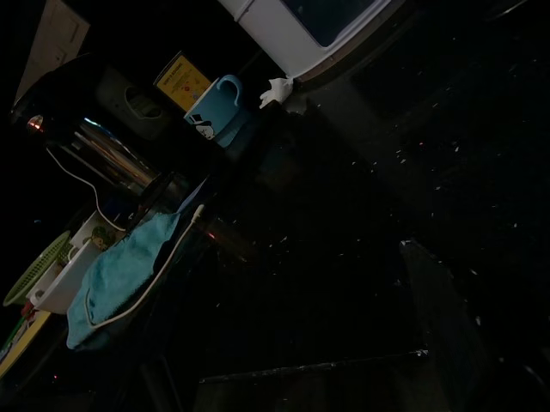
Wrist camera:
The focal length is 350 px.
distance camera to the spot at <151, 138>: 59.8 centimetres.
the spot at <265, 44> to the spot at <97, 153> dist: 32.4 centimetres.
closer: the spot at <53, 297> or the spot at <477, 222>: The spot at <477, 222>.
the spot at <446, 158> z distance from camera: 16.8 centimetres.
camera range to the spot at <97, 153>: 56.2 centimetres.
